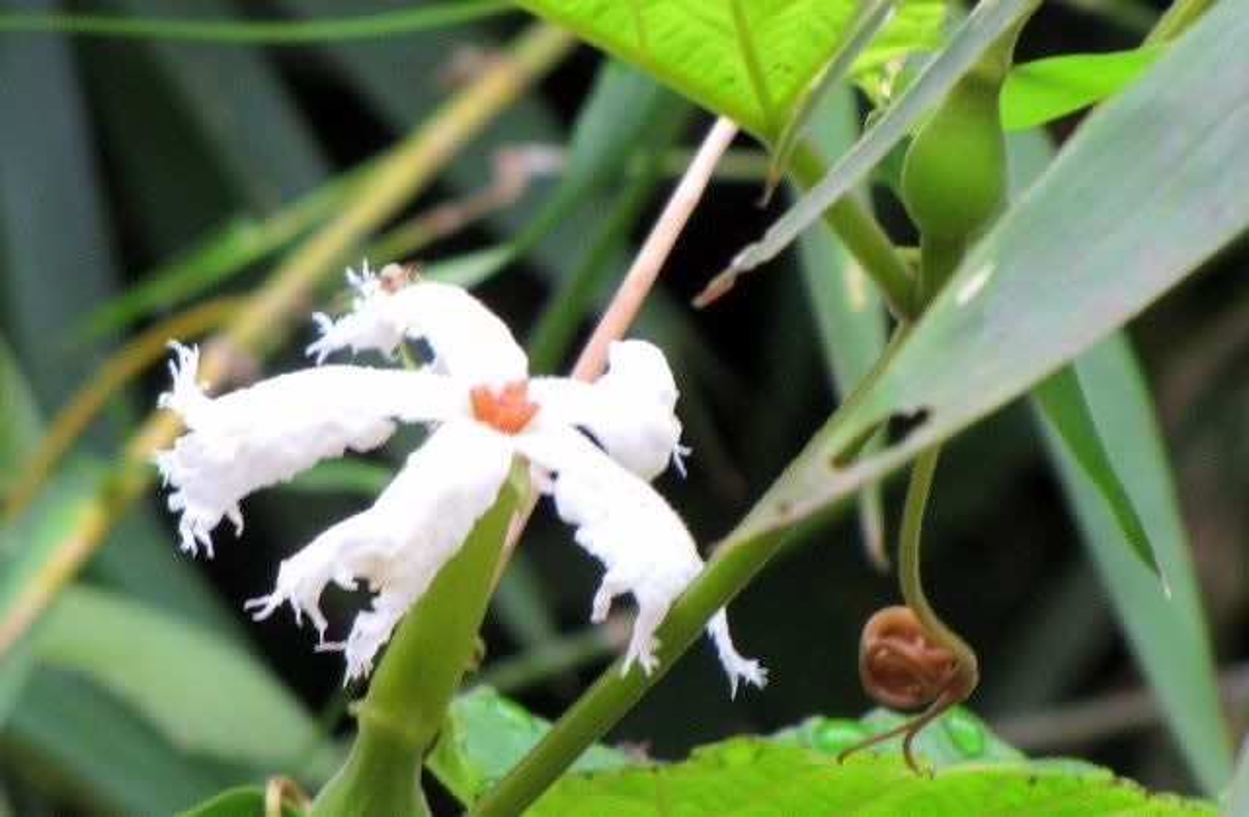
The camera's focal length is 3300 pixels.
[request] Before I do anything, I need to know how wide the white flower is.
[reply] around 3.9 cm
[request] The green unripe gourd: how wide?
[reply] around 0.8 cm
[request] Sanity check: how long is the green unripe gourd really?
[reply] around 2.2 cm
